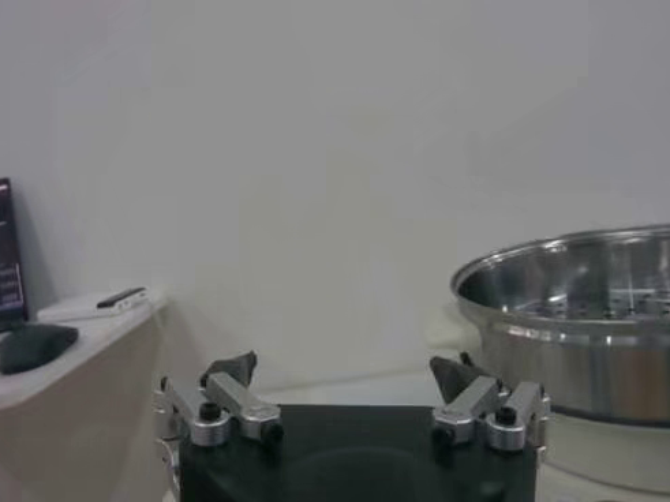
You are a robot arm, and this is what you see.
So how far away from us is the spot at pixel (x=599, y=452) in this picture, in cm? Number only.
31.2

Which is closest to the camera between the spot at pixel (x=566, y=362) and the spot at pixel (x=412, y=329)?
spot at pixel (x=566, y=362)

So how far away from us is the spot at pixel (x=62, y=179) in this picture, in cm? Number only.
78.2

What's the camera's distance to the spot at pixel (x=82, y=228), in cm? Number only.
79.2

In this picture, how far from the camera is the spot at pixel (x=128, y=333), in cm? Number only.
80.6

